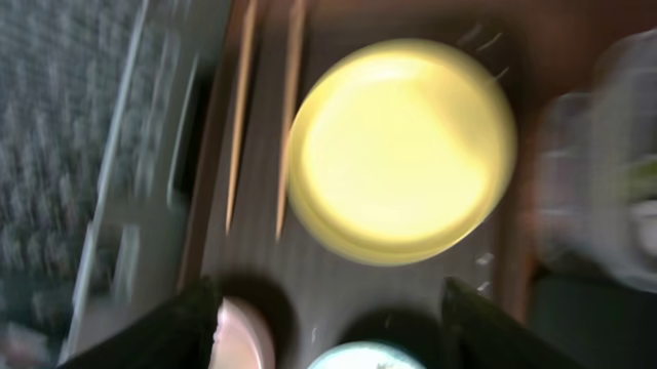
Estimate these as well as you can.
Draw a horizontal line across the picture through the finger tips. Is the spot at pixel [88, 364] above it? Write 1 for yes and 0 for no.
0
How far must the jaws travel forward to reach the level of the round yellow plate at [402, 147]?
0.209m
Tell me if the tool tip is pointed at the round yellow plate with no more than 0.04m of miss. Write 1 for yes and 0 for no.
0
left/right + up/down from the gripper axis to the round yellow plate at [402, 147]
0.067m right / 0.022m down
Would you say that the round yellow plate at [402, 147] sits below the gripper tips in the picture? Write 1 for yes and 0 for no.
0
